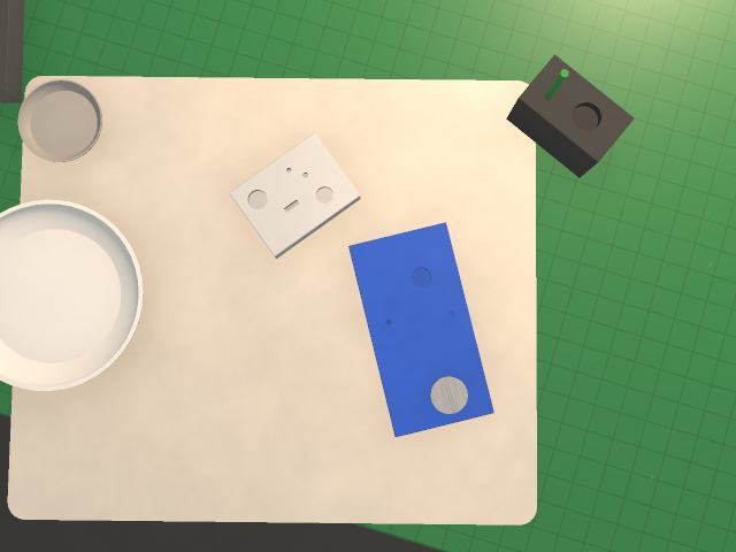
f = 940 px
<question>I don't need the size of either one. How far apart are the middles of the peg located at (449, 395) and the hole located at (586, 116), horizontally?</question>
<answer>10 in.</answer>
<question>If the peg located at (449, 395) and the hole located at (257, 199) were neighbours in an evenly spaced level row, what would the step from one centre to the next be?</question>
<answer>9 in.</answer>
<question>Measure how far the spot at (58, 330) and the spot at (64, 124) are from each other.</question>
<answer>7 in.</answer>
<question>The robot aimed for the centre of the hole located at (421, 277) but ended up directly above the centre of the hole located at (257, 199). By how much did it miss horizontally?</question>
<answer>6 in.</answer>
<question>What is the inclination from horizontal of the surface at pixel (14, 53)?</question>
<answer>90°.</answer>
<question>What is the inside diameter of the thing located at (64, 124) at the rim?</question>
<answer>3 in.</answer>
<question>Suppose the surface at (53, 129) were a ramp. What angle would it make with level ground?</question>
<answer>0°.</answer>
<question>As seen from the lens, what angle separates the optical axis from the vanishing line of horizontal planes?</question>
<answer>85°.</answer>
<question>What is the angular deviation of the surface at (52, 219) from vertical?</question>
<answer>64°.</answer>
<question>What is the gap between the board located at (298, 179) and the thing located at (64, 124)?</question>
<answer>5 in.</answer>
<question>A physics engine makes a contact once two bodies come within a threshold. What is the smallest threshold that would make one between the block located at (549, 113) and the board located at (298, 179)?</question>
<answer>6 in.</answer>
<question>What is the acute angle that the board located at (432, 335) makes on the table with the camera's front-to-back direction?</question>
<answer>13°.</answer>
